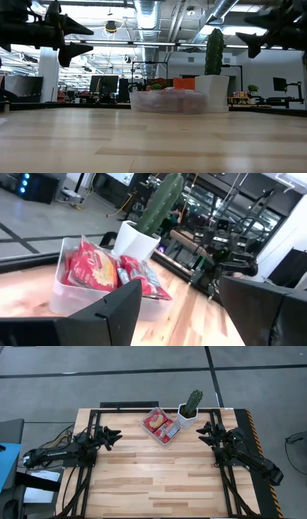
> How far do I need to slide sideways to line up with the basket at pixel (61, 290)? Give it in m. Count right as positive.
-0.174
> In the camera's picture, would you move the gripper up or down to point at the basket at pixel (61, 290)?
down
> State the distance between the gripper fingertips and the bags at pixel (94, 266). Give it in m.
0.271
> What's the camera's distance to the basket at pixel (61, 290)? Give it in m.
0.261
